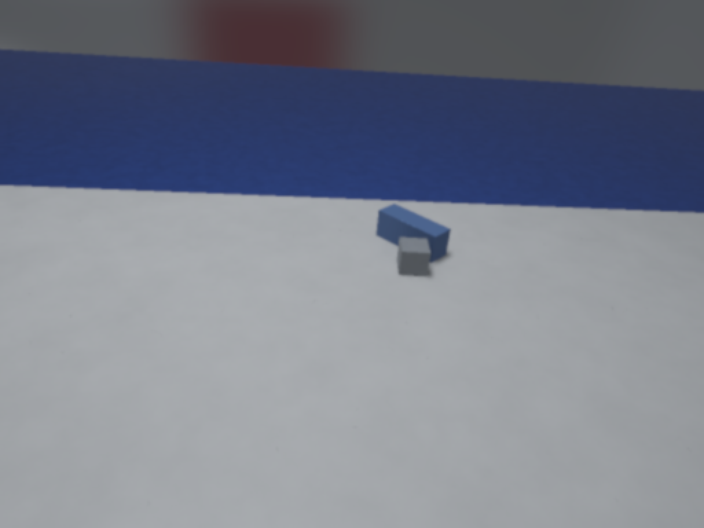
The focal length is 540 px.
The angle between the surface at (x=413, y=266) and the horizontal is 90 deg.
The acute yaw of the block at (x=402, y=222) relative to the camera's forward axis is 48 deg.
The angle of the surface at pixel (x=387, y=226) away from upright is 0 deg.
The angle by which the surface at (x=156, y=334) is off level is 0 deg.
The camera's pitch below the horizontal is 32 deg.
